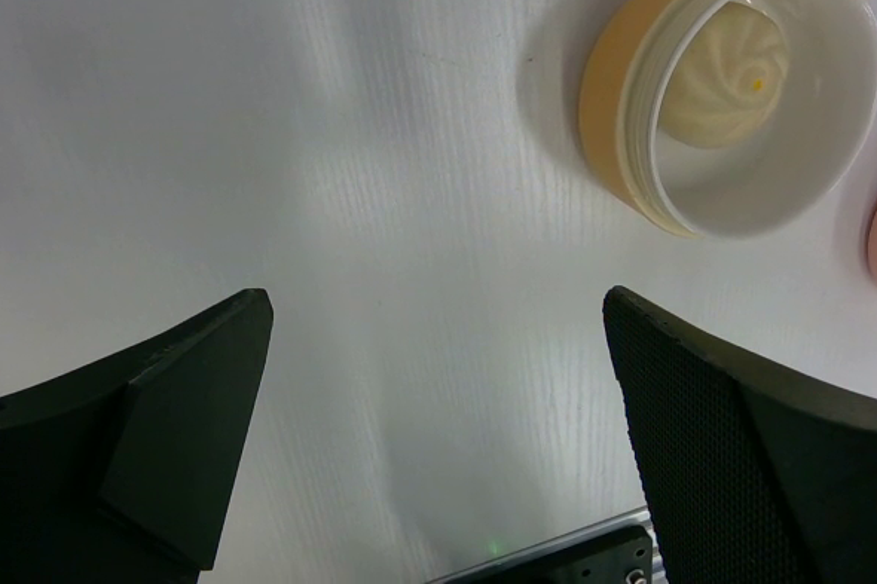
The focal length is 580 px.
Input: How far is the pale cream ball at <723, 94> from me, looking through this camera, in inches?
Output: About 8.8 inches.
Input: quick check: the pale cream ball at <723, 94> left or right of the tool tip
Output: Right.
